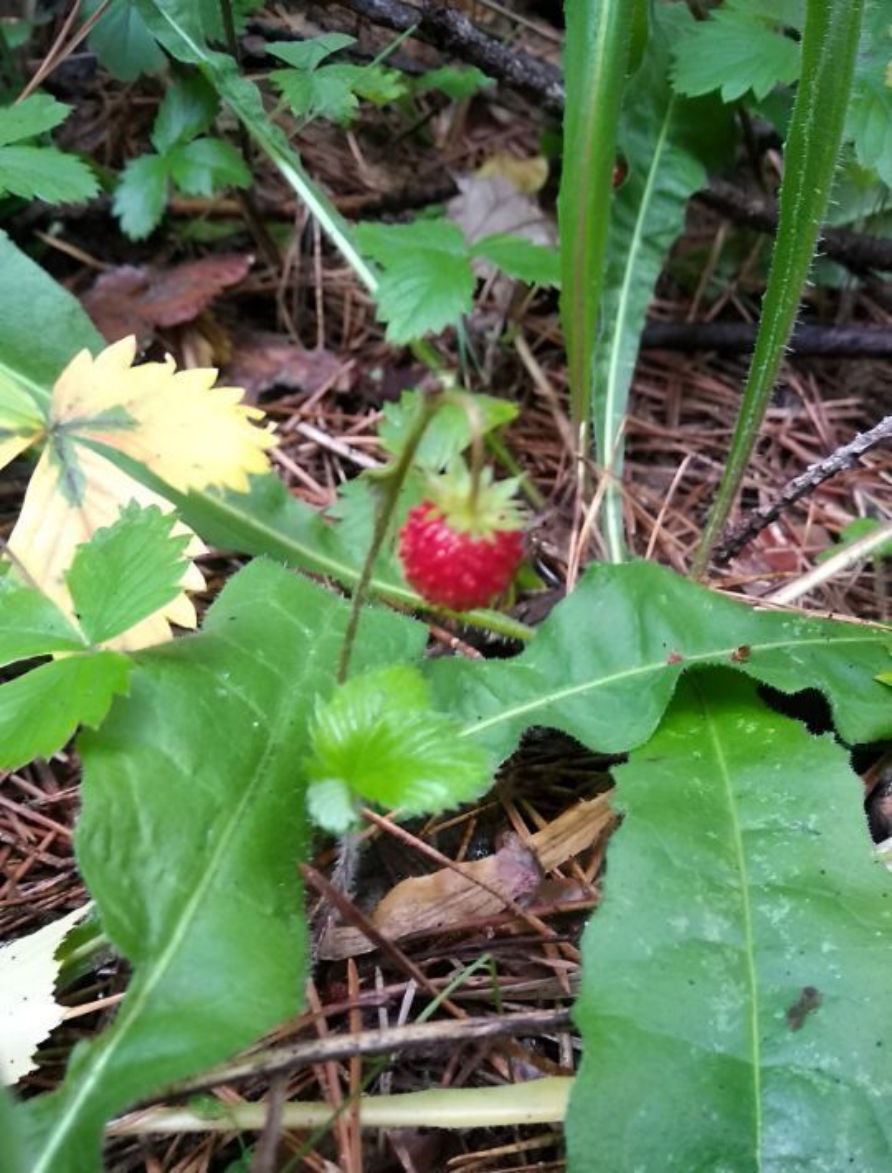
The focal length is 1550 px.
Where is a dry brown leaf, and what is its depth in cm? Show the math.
Pixel: (464, 884)
Edges: (319, 954), (610, 818)
Size in pixels = sqrt((610 - 319)^2 + (954 - 818)^2) = 321 px
Real size: about 3.5 cm
Distance from the camera = focal length * real size / size in pixels = 1550 * 3.5 / 321 = 16.9 cm
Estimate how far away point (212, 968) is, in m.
0.142
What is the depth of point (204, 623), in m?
0.174
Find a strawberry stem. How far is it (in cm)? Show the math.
Pixel: (384, 521)
Edges: (337, 679), (430, 392)
Size in pixels = sqrt((430 - 337)^2 + (679 - 392)^2) = 302 px
Real size: about 2.7 cm
Distance from the camera = focal length * real size / size in pixels = 1550 * 2.7 / 302 = 13.9 cm
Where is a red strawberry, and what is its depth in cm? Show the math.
Pixel: (463, 542)
Edges: (440, 605), (486, 473)
Size in pixels = sqrt((486 - 440)^2 + (605 - 473)^2) = 140 px
Real size: about 1.3 cm
Distance from the camera = focal length * real size / size in pixels = 1550 * 1.3 / 140 = 14.4 cm
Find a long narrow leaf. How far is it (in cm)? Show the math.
Pixel: (646, 237)
Edges: (612, 559), (681, 9)
Size in pixels = sqrt((681 - 612)^2 + (559 - 9)^2) = 554 px
Real size: about 8.2 cm
Distance from the camera = focal length * real size / size in pixels = 1550 * 8.2 / 554 = 22.9 cm
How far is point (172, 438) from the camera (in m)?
0.184
